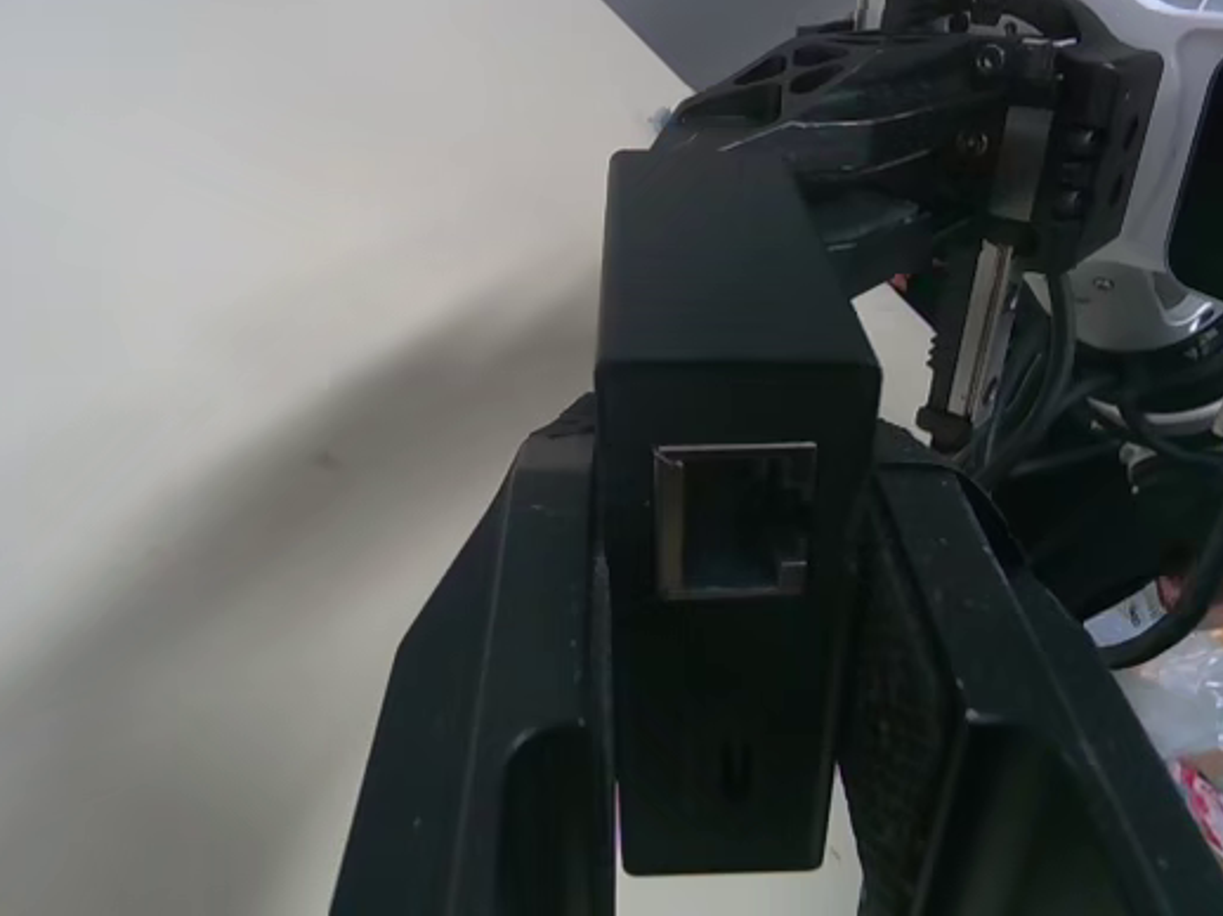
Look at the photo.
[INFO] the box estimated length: 7.0 cm
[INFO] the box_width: 2.0 cm
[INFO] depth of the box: 7.0 cm
